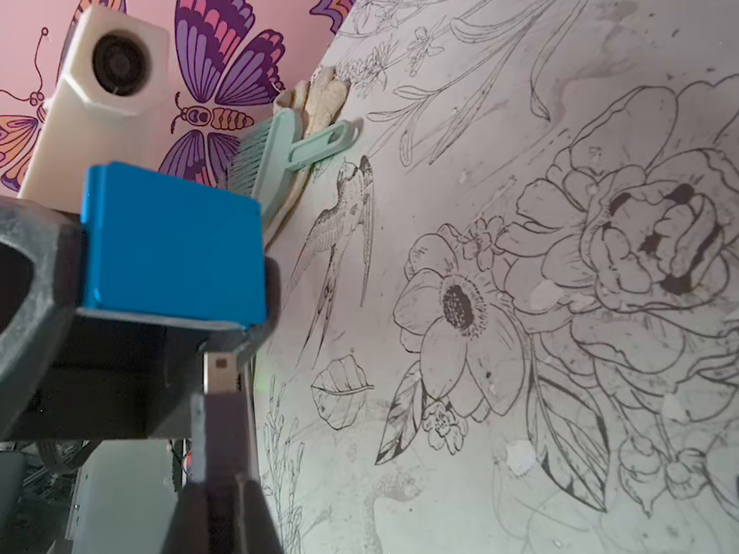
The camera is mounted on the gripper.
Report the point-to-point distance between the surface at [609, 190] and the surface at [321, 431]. Going straight from the surface at [609, 190] to the surface at [321, 431] covers 188 mm.
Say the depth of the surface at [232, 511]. The surface at [232, 511] sits 87 mm from the camera.
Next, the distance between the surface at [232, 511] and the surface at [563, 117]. distance from the surface at [232, 511] to the surface at [563, 117] is roughly 216 mm
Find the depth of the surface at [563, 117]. From the viewpoint of this photo, the surface at [563, 117] is 246 mm away.
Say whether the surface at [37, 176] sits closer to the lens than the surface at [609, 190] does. Yes
